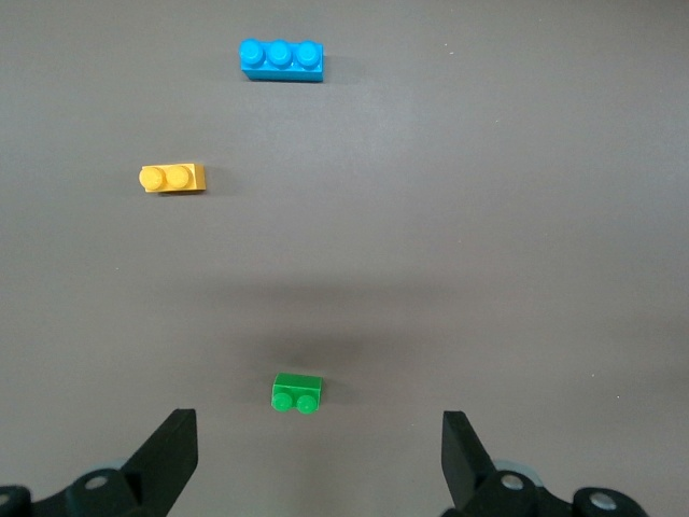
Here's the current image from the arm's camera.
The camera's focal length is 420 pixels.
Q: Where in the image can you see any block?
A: column 297, row 392
